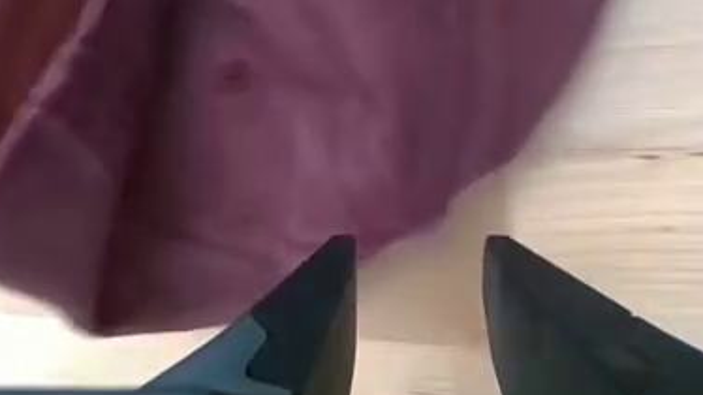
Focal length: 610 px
Operator: fingertips to the maroon cloth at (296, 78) under 10 cm? Return a boolean.
Robot: true
